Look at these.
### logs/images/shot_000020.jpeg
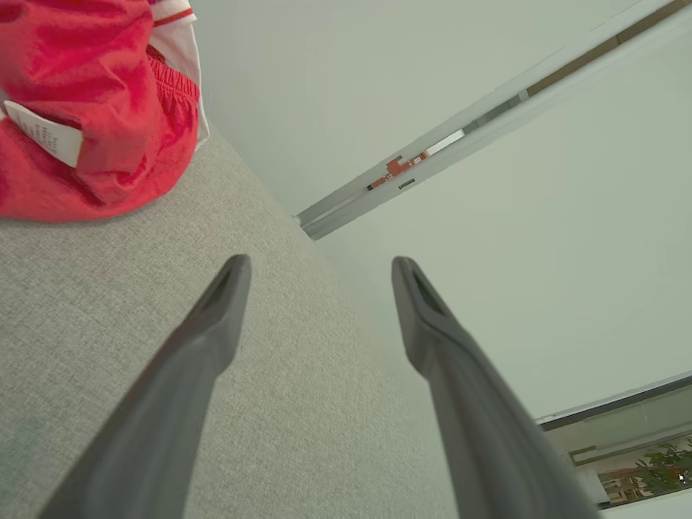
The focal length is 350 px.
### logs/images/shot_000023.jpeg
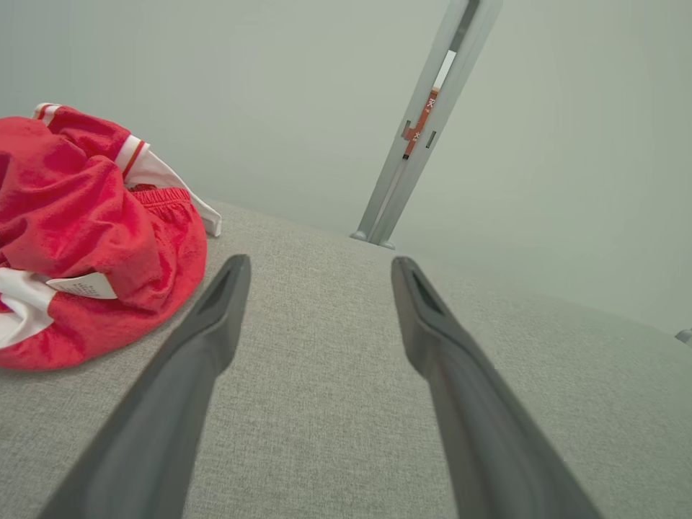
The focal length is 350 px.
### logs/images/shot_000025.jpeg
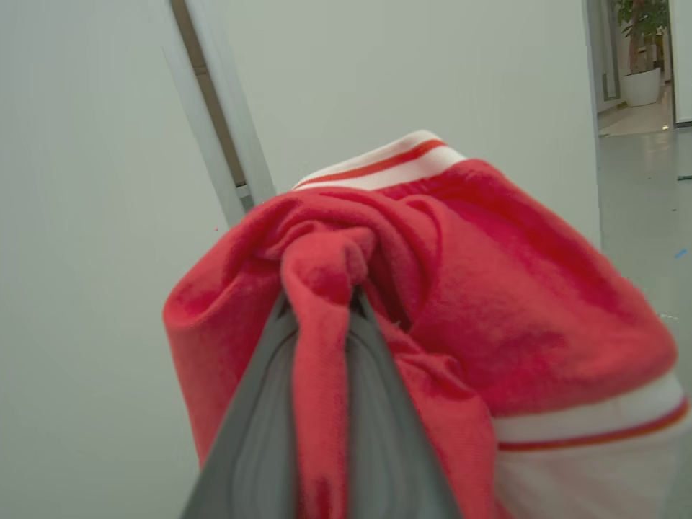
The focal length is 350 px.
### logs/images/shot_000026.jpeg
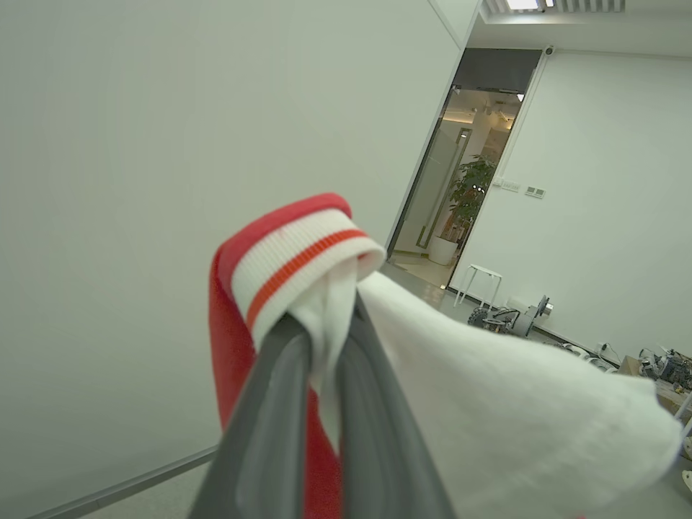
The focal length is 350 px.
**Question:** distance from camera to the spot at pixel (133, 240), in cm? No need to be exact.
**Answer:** approx. 50 centimeters

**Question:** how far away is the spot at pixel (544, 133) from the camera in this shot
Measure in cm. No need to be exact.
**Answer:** approx. 329 centimeters

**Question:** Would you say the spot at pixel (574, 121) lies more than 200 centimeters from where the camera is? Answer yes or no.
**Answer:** yes

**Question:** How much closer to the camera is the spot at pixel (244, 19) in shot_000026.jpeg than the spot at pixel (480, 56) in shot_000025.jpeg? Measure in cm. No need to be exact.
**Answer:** 21 centimeters

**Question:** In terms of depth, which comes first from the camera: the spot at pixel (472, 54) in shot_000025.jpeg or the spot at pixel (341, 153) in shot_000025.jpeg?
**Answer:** the spot at pixel (341, 153) in shot_000025.jpeg

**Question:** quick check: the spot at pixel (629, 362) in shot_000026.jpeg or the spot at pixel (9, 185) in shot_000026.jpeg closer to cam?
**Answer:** the spot at pixel (9, 185) in shot_000026.jpeg

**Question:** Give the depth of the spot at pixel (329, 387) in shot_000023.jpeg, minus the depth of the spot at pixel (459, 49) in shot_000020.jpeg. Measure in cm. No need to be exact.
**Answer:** -35 centimeters

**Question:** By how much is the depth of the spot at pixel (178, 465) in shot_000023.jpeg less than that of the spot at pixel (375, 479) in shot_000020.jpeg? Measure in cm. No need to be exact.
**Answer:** 27 centimeters

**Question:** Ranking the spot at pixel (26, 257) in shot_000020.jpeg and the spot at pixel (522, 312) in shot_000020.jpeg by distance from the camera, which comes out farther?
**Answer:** the spot at pixel (522, 312) in shot_000020.jpeg

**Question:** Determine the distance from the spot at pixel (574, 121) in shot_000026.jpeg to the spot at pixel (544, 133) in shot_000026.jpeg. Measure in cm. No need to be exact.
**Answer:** approx. 25 centimeters

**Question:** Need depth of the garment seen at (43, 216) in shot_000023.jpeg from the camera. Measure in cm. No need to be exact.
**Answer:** approx. 19 centimeters

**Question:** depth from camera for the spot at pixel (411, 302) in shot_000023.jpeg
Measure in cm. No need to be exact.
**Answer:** approx. 9 centimeters

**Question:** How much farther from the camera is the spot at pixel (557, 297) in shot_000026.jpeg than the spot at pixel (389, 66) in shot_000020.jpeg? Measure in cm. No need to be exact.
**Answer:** 261 centimeters

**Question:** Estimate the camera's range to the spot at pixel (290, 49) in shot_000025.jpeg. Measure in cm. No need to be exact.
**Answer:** approx. 52 centimeters

